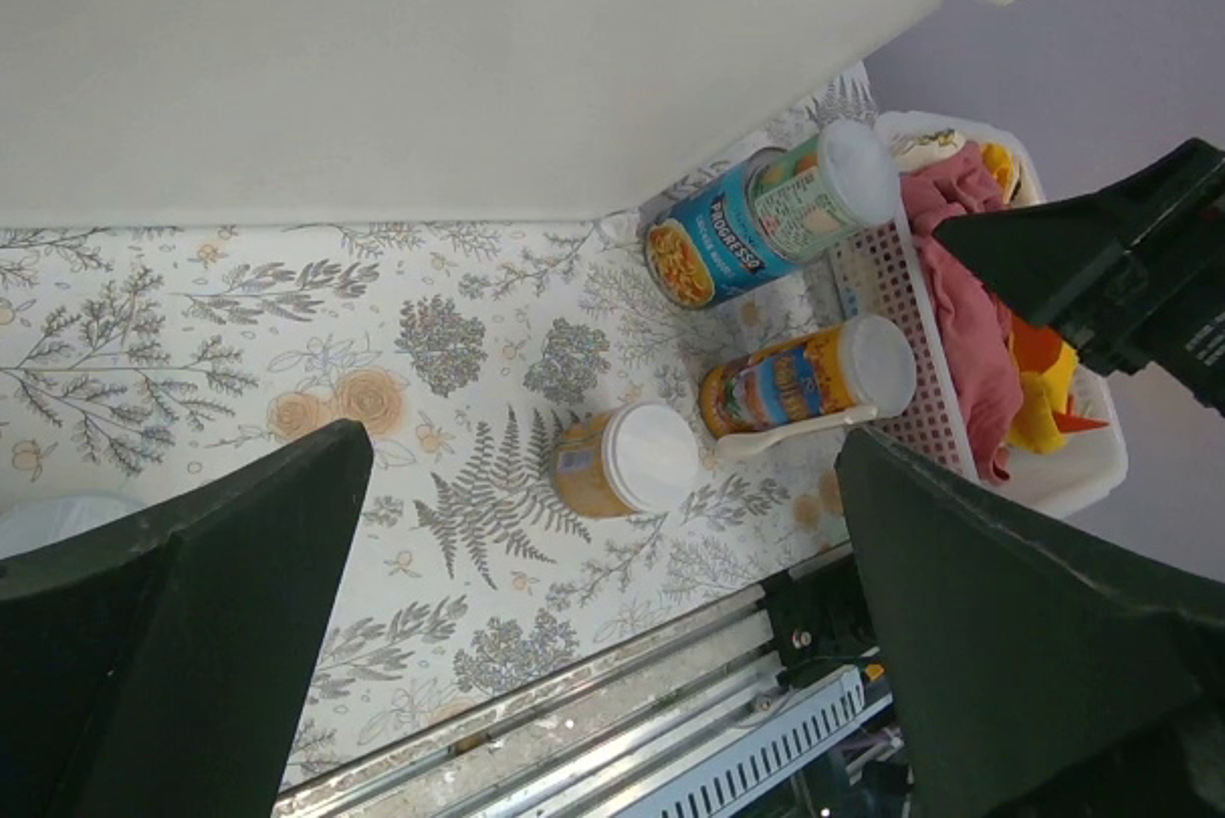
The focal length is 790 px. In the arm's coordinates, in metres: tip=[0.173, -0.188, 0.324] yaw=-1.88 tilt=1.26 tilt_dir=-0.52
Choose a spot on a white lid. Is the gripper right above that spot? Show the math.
White lid: at (652, 453)
Spot straight below the gripper: (260, 540)
Gap right in the image ≈ 0.193 m
Gap up in the image ≈ 0.053 m
Image right, in the arm's axes = (cos(yaw), sin(yaw)) = (cos(-1.88), sin(-1.88)) = (-0.304, -0.953)
Image up, in the arm's axes = (-sin(yaw), cos(yaw)) = (0.953, -0.304)
Move = gap right × image right + gap up × image up = 0.193 × (-0.304, -0.953) + 0.053 × (0.953, -0.304) = (-0.008, -0.200) m
New position = tip + move = (0.173, -0.188) + (-0.008, -0.200) = (0.165, -0.388) m
Length of the move = √((-0.008)² + (-0.200)²) = 0.200 m
Lined up (within 0.02 m)? 0.200 ≥ 0.02, so no
